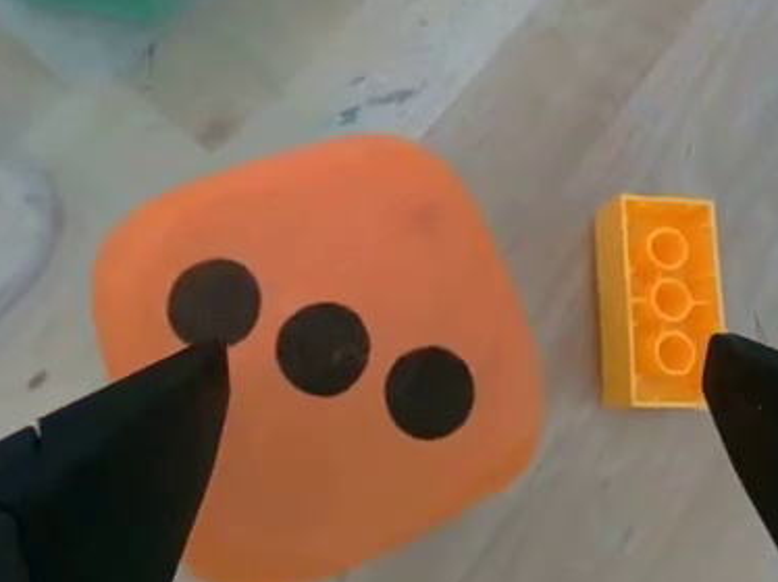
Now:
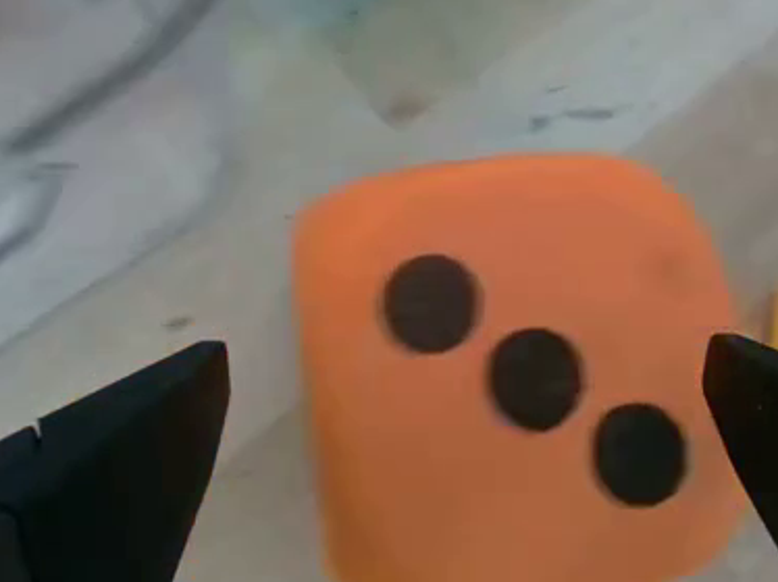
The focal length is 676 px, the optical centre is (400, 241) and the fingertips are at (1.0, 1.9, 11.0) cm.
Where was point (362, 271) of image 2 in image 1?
[147, 289]
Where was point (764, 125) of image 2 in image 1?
[555, 73]
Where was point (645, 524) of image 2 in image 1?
[448, 452]
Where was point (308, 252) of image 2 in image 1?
[101, 284]
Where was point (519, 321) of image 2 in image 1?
[298, 301]
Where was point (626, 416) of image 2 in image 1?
[412, 363]
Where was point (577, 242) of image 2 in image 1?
[338, 218]
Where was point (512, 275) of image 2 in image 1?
[284, 261]
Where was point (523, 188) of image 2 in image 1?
[279, 181]
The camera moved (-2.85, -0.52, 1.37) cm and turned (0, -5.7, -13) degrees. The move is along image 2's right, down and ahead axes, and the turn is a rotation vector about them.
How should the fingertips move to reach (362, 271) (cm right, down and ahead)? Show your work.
Same point in image 1: (147, 289)
Lens distortion: small
Without the rotation = (147, 289) rotated by (0, 5.7, 13) degrees = (217, 239)
Disparity in x = 217 − 362 = -145 px
Pixels from centre = 217 − 400 = -183 px
Depth = (focal length × move right − pixels from centre × move ahead) / disparity = (676 × (-2.85) − (-183) × 1.37) / (-145) = (-1926.6 − (-250.71)) / (-145) = -1675.89 / (-145) = 11.6 cm
Right of the camera = (x − centre x) × depth / focal length = (362 − 400) × 11.6 / 676 = -0.7 cm
Down from the camera = (y − centre y) × depth / focal length = (271 − 241) × 11.6 / 676 = 0.5 cm
Offset = (right, down, depth) − fingertips = (-0.7, 0.5, 11.6) − (1.0, 1.9, 11.0) = (-1.7, -1.4, 0.6) cm
Between the fingers? maybe
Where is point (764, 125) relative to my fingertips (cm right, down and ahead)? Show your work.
Same point in image 1: (555, 73)
Lens distortion: small
Without the rotation = (555, 73) rotated by (0, 5.7, 13) degrees = (663, 116)
Disparity in x = 663 − 764 = -101 px
Pixels from centre = 663 − 400 = 263 px
Depth = (focal length × move right − pixels from centre × move ahead) / disparity = (676 × (-2.85) − 263 × 1.37) / (-101) = (-1926.6 − 360.31) / (-101) = -2286.91 / (-101) = 22.6 cm
Right of the camera = (x − centre x) × depth / focal length = (764 − 400) × 22.6 / 676 = 12.2 cm
Down from the camera = (y − centre y) × depth / focal length = (125 − 241) × 22.6 / 676 = -3.9 cm
Offset = (right, down, depth) − fingertips = (12.2, -3.9, 22.6) − (1.0, 1.9, 11.0) = (11.2, -5.8, 11.6) cm
Between the fingers? no
